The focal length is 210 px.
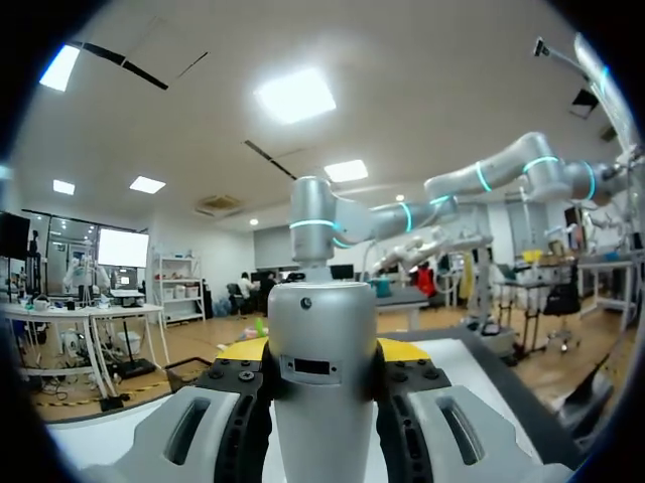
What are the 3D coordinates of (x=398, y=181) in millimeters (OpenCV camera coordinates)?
(1373, -1299, 3827)

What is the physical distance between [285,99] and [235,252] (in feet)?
15.978

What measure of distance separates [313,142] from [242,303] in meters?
4.182

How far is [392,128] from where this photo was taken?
88.79 inches

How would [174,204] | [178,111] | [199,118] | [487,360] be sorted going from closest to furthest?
[487,360] → [178,111] → [199,118] → [174,204]

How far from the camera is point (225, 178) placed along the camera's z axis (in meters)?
3.138

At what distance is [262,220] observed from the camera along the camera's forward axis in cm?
552.9

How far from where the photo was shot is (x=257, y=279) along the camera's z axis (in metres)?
5.808

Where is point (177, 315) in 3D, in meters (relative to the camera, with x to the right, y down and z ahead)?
(-3.365, 1.505, 3.777)

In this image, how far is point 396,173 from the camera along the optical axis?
350.6 cm

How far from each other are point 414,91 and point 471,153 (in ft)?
5.699

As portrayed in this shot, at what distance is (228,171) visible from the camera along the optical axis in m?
2.945

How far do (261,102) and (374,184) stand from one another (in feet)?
8.990

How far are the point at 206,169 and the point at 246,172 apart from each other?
0.666 meters

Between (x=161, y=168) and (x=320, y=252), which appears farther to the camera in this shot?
(x=161, y=168)

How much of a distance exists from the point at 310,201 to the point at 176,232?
5186mm

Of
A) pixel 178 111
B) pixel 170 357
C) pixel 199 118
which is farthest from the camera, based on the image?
pixel 170 357

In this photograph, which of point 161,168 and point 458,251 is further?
point 161,168

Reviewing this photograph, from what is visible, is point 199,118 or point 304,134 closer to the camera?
point 199,118

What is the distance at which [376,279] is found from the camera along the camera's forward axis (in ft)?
6.303

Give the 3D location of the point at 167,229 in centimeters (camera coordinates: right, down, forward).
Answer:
(-375.0, -44.3, 398.6)

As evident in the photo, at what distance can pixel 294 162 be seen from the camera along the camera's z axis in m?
2.985

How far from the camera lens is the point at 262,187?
369.6 centimetres
